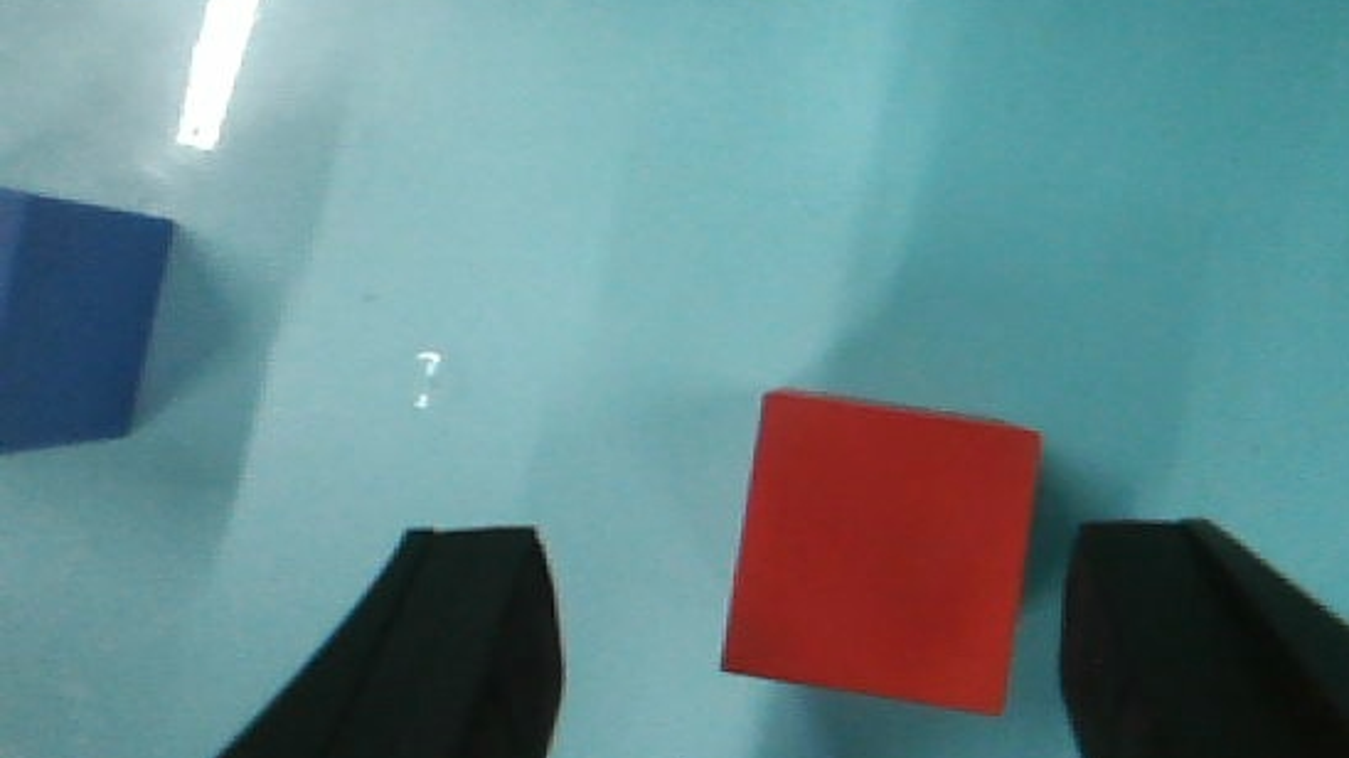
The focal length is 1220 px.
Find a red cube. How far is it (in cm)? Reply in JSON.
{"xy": [882, 552], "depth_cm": 15.8}
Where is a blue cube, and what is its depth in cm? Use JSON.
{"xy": [75, 316], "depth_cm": 17.6}
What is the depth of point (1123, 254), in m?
0.196
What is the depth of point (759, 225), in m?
0.198
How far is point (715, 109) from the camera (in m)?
0.199
